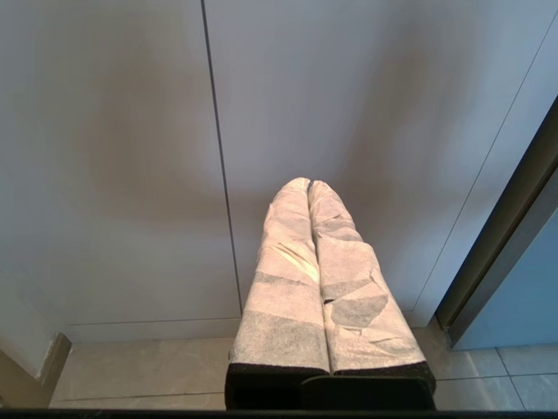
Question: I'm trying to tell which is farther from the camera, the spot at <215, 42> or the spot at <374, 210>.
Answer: the spot at <374, 210>

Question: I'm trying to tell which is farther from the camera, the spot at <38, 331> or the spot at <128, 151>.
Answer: the spot at <38, 331>

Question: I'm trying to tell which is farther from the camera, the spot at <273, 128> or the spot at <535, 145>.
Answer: the spot at <535, 145>

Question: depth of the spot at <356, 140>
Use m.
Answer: about 0.637 metres

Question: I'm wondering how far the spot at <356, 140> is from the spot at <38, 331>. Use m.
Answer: about 0.895 metres

